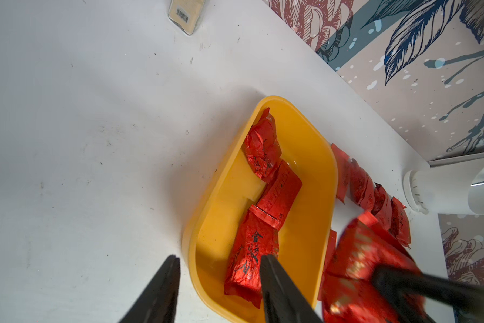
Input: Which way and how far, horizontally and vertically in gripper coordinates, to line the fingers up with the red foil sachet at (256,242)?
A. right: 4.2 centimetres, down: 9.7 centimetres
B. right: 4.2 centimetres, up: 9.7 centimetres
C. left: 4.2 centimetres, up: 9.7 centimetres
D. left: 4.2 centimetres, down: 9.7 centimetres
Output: A. right: 4.2 centimetres, down: 9.7 centimetres
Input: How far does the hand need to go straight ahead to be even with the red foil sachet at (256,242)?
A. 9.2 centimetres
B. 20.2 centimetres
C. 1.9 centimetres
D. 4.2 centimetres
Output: A. 9.2 centimetres
